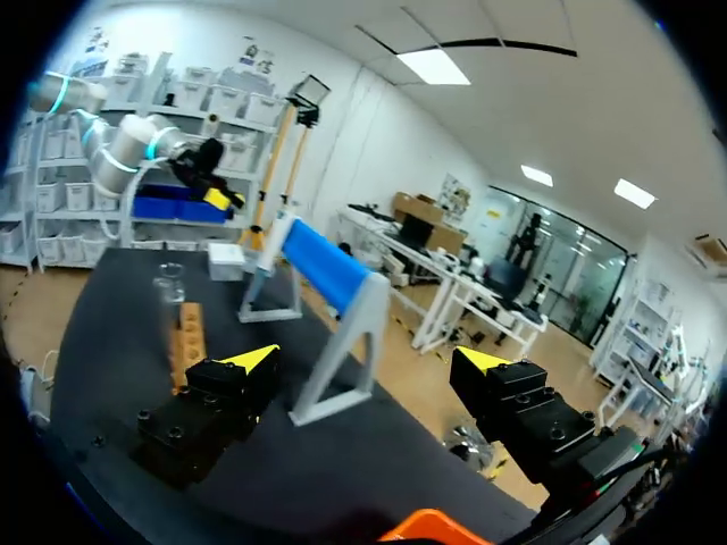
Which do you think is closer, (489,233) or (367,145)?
(367,145)

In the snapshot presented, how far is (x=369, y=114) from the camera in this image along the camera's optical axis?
2.60m

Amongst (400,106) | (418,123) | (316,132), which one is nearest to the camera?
(316,132)

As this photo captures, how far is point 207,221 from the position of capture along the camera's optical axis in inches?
60.82

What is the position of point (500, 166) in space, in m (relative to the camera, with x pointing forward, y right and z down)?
(4.178, 2.774, -2.079)

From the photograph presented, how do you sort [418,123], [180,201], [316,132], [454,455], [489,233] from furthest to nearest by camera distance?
[489,233] → [418,123] → [316,132] → [180,201] → [454,455]

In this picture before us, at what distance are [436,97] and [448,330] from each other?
113.83 inches

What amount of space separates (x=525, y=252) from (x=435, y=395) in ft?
7.13

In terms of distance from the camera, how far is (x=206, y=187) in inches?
13.49

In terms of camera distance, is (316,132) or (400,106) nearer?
(316,132)

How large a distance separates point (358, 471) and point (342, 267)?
31.6cm

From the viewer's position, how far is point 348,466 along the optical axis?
0.875 ft

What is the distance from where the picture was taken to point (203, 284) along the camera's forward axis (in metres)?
0.56

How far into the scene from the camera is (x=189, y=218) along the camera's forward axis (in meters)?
1.43

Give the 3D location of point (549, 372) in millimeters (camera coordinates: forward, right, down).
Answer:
(2083, 2210, 1315)

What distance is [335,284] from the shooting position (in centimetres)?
32.5

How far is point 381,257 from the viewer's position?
3219mm

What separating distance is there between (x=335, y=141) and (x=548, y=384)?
12.124 ft

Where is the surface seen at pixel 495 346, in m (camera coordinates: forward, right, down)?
(2.412, 1.496, 0.956)

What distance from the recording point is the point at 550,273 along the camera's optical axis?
4.20 m

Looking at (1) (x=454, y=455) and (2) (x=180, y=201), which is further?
(2) (x=180, y=201)

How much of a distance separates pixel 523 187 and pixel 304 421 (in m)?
6.16

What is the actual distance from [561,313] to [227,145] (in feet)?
20.34
